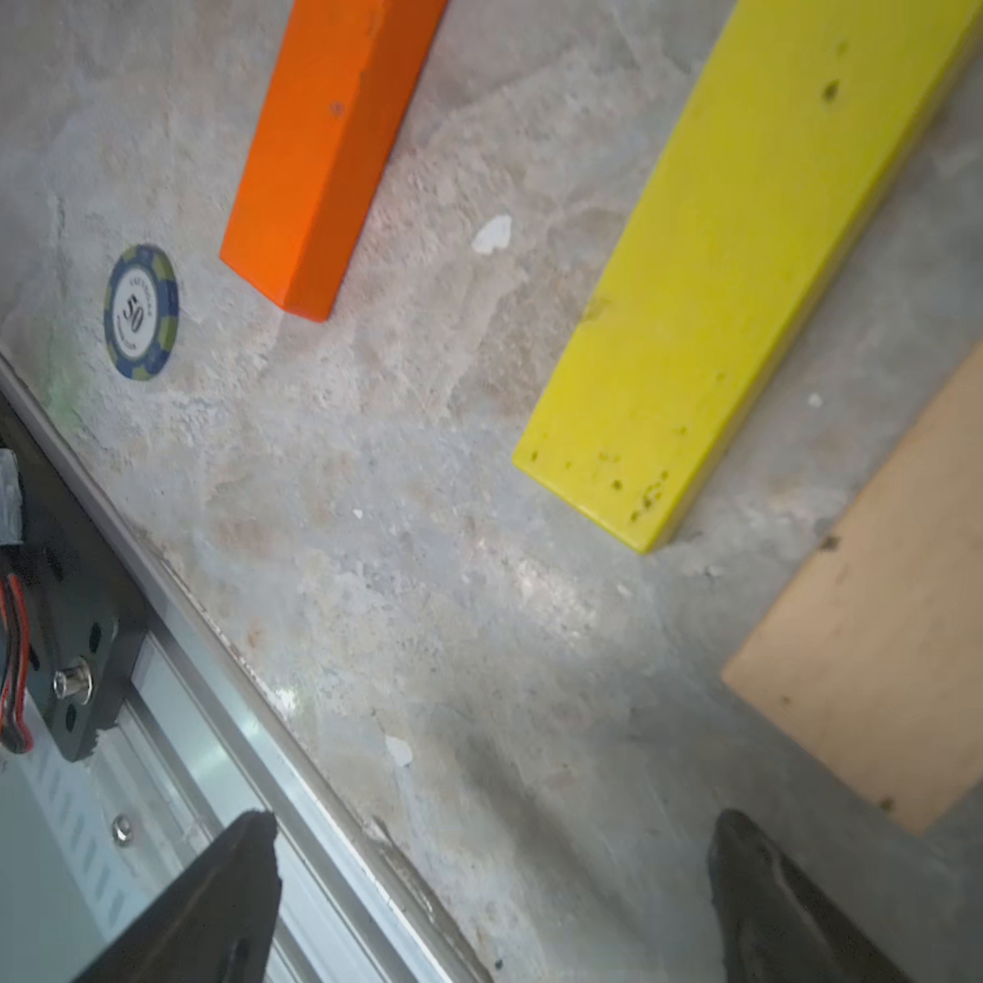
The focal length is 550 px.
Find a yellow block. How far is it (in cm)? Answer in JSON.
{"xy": [826, 79], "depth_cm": 7.3}
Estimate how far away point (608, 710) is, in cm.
10.7
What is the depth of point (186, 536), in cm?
18.0
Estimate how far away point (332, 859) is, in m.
0.146
